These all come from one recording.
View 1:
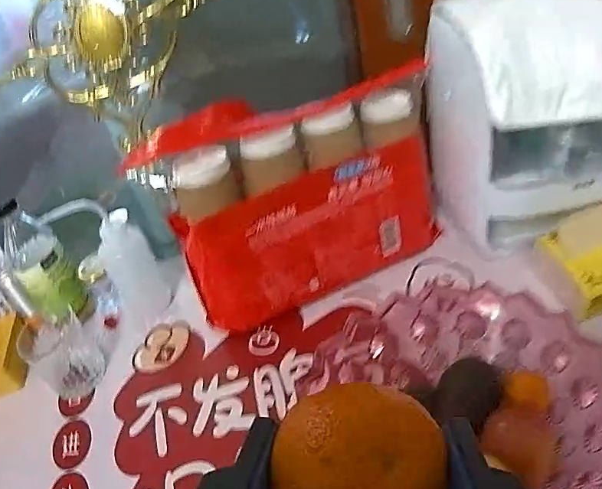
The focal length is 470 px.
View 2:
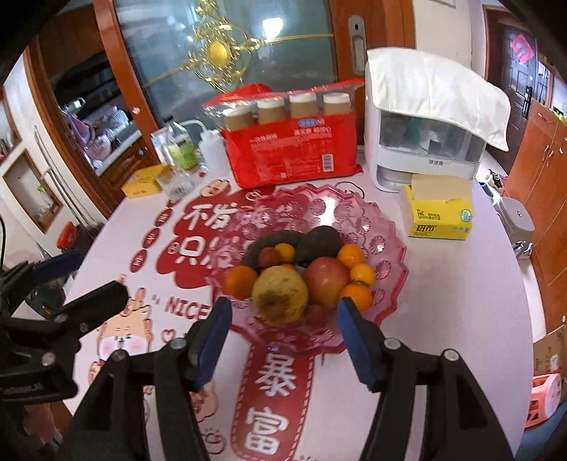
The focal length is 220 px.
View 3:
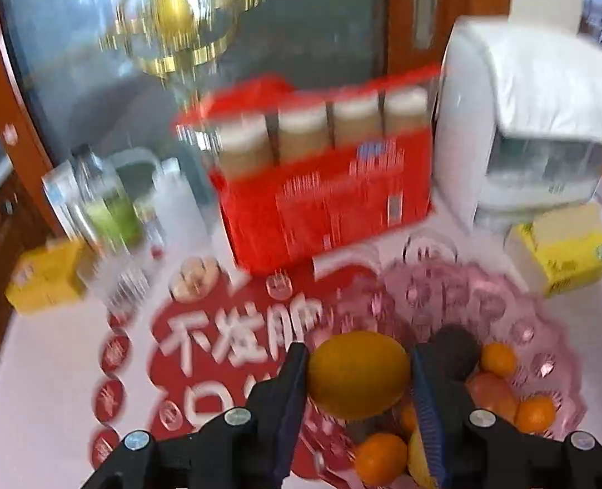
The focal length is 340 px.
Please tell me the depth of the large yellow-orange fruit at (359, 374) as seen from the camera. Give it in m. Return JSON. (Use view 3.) {"value_m": 0.097}
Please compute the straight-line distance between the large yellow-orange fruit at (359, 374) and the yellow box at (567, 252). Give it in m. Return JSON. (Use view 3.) {"value_m": 0.391}
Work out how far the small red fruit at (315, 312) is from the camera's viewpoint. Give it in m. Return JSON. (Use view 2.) {"value_m": 0.250}
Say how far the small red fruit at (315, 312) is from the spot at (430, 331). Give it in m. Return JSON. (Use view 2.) {"value_m": 0.177}
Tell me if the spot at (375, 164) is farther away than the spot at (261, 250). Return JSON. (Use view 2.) {"value": true}
